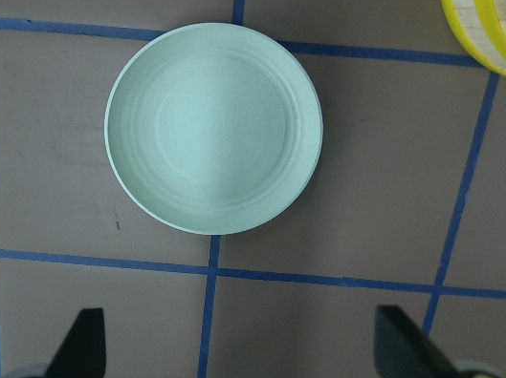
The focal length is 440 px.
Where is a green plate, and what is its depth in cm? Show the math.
Pixel: (213, 127)
Edges: (104, 129), (322, 129)
Apparent size = 322 - 104 = 218 px
Real size: about 20.0 cm
Distance from the camera = focal length * real size / apparent size = 440 * 20.0 / 218 = 40.4 cm
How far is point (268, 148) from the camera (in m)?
0.431
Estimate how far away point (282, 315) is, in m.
0.488
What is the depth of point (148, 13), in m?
0.403
